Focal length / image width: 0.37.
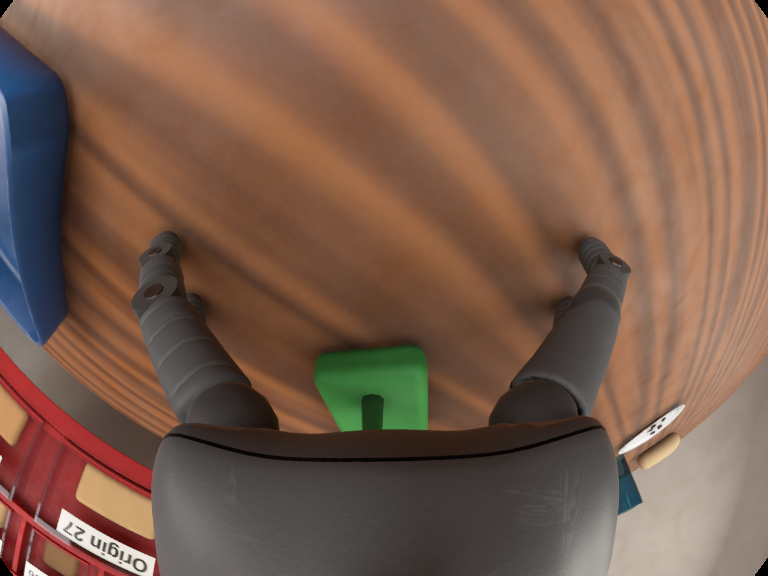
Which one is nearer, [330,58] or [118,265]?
[330,58]

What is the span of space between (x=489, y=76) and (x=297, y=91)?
67 millimetres

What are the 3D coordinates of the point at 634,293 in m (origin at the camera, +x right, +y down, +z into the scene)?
(0.164, 0.004, 0.134)

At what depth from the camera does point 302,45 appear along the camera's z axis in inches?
2.69

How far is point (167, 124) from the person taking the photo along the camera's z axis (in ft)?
0.256

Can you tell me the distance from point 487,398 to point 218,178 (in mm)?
213

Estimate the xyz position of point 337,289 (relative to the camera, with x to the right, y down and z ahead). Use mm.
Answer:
(-21, 1, 129)

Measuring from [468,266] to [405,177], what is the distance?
4.9 cm

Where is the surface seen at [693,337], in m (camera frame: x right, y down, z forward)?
(0.345, 0.055, 0.174)

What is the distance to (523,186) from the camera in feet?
0.327

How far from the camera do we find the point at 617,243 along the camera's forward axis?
113 mm

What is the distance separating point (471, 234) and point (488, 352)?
3.13 inches

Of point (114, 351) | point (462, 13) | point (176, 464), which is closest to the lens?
point (176, 464)

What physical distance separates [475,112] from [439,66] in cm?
2.1

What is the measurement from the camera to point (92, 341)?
0.526 ft

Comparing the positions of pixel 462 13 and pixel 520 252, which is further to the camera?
pixel 520 252

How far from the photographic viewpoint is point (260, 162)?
93 millimetres

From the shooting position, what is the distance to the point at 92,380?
208 mm

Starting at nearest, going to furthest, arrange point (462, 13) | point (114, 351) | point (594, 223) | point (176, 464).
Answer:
point (176, 464), point (462, 13), point (594, 223), point (114, 351)

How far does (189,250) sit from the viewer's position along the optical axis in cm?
11.4

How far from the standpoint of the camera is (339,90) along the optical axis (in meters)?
0.079

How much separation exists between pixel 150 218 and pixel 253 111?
0.076m

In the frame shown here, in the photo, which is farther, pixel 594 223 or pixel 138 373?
pixel 138 373
